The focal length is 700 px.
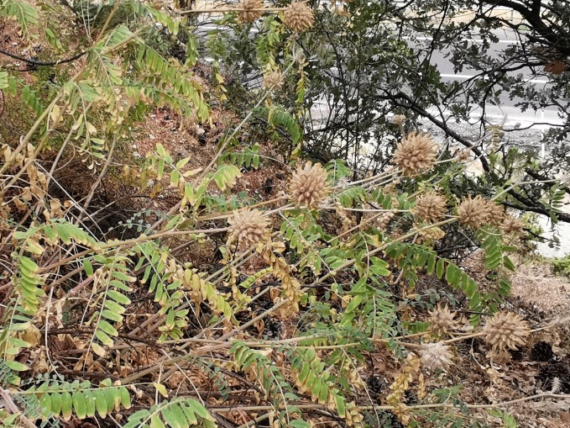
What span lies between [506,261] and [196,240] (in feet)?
3.06

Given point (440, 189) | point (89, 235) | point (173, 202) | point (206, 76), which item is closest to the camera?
point (89, 235)

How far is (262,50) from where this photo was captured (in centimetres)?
282

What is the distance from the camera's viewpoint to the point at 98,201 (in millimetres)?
3733

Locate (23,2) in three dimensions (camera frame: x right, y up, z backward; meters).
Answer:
(-0.83, 0.67, -2.15)

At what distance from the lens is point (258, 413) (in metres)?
2.52

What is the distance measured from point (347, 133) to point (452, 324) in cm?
261

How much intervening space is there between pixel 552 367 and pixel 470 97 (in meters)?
1.67

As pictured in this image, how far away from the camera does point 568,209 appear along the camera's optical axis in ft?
26.0

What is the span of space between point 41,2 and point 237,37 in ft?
8.16

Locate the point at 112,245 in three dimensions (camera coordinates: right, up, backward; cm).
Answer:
(-44, -8, -174)

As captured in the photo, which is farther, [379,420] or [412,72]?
[412,72]

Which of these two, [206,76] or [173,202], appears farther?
[206,76]

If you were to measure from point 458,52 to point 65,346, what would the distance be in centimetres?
300

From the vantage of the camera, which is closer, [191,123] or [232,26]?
[232,26]

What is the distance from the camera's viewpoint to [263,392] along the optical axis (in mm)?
2234

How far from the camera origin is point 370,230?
7.08 ft

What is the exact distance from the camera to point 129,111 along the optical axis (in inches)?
86.4

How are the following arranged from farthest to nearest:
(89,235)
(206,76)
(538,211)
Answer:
1. (206,76)
2. (538,211)
3. (89,235)

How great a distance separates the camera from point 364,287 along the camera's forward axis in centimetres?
195

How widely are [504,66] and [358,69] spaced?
83 cm

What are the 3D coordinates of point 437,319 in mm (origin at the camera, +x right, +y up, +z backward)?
(429, -300, -2059)

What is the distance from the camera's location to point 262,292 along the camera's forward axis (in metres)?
2.15
